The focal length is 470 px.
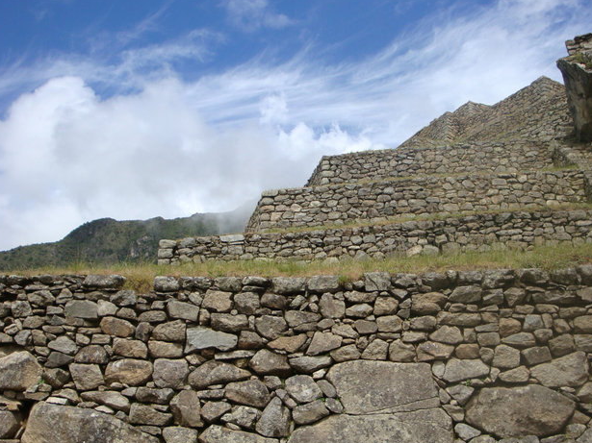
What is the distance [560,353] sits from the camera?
6103 mm

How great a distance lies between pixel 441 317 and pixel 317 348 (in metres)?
1.78

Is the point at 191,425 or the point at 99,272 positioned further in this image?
the point at 99,272

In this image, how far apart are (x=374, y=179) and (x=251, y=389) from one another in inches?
435

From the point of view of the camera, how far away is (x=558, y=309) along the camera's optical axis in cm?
630

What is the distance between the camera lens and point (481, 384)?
6.07 m

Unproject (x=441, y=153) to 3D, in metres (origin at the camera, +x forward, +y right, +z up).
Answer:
(16.53, 5.11, 2.40)

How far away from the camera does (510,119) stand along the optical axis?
2056 centimetres

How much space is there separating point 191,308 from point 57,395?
83.0 inches

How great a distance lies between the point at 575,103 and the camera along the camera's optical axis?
1500 centimetres

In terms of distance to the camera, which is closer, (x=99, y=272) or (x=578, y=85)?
(x=99, y=272)

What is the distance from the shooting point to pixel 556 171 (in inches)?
526

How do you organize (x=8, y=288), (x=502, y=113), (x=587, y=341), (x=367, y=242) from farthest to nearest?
(x=502, y=113), (x=367, y=242), (x=8, y=288), (x=587, y=341)

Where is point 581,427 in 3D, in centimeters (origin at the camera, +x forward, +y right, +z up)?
(565, 351, -253)

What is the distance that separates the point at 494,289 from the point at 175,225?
72.6 feet

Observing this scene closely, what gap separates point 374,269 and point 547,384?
273 centimetres

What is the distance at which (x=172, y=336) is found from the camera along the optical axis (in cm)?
675

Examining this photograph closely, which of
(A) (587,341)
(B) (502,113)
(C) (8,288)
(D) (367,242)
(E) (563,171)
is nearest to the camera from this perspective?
(A) (587,341)

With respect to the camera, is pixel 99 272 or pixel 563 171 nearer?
pixel 99 272

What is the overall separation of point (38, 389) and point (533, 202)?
40.4 ft

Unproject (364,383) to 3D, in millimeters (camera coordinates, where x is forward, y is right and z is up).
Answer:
(6218, 908, -2162)

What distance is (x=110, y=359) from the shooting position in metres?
6.73

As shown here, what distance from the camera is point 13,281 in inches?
290
